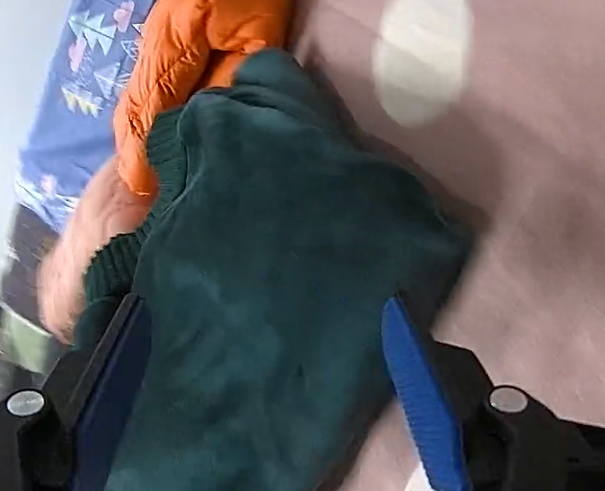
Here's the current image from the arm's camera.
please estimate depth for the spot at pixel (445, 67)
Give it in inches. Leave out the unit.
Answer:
7.1
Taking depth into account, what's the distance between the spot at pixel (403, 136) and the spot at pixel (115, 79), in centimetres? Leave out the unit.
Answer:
120.4
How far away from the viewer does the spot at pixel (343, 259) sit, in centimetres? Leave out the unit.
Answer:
18.1
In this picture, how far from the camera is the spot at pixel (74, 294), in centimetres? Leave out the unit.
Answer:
51.9
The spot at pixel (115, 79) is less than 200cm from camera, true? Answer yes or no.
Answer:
yes
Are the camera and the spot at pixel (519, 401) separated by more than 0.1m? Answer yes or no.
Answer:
no
